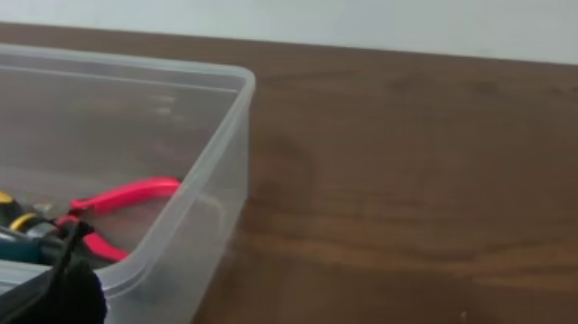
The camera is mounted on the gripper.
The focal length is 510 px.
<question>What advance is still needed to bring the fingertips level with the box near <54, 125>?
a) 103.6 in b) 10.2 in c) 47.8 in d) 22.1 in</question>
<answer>b) 10.2 in</answer>
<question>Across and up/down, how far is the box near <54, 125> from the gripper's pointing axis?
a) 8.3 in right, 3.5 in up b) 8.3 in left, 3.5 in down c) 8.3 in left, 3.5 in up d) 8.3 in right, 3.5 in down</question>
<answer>b) 8.3 in left, 3.5 in down</answer>
